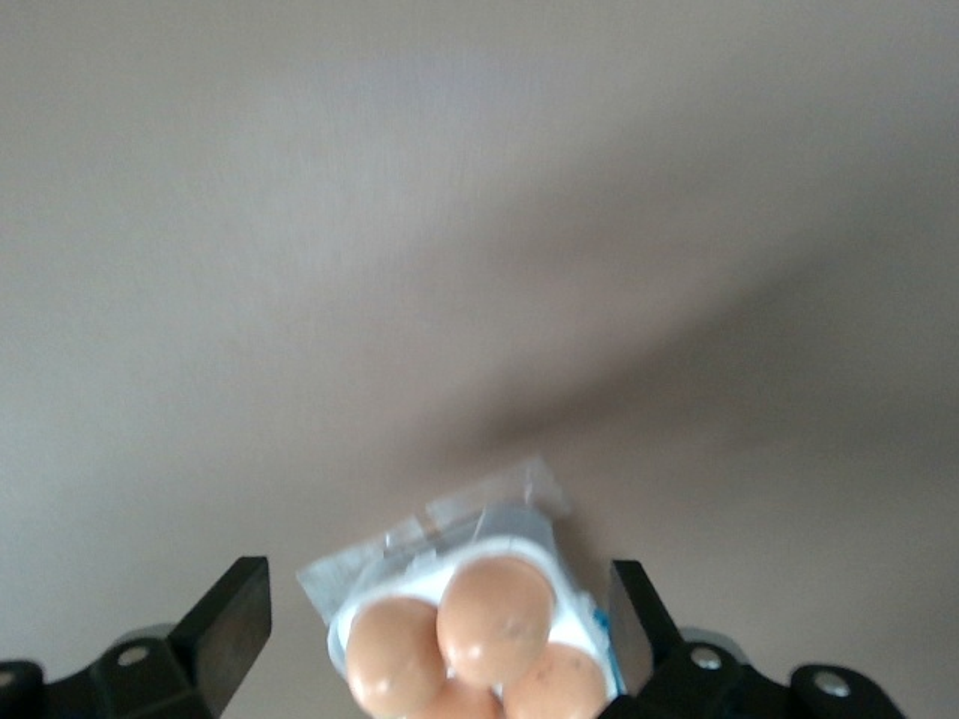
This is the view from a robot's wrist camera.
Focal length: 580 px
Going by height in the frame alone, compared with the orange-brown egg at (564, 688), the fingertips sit higher.
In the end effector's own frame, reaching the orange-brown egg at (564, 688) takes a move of 1.6 in right, 2.5 in down and 1.5 in forward.
